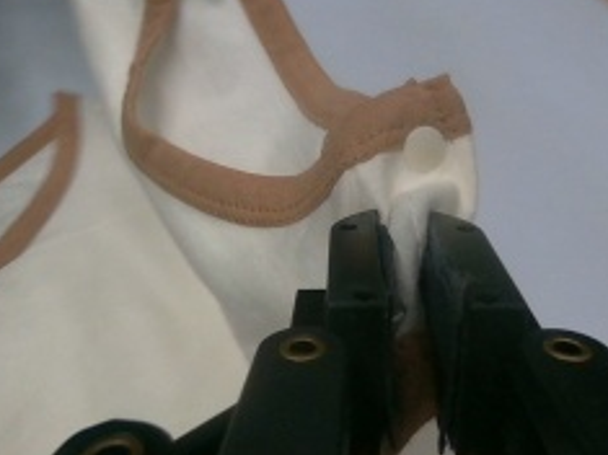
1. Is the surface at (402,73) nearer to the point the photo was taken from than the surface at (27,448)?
no
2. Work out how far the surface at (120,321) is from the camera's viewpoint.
0.235 meters
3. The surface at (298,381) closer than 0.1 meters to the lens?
yes
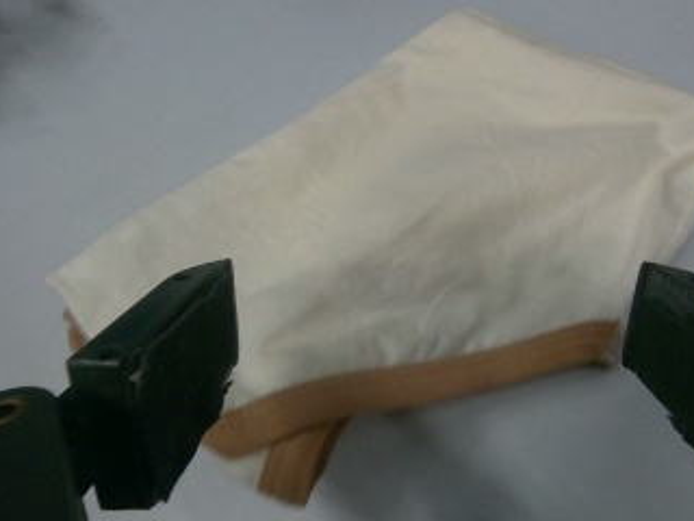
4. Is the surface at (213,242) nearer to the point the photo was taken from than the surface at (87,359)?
no
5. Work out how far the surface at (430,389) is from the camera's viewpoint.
0.134 meters
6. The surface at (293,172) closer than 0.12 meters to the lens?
no
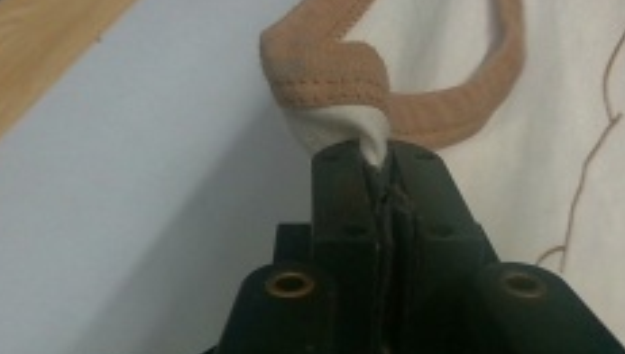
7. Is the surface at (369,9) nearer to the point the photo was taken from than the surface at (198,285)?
yes
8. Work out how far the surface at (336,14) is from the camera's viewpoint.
0.130 meters
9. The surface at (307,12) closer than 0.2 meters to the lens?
yes
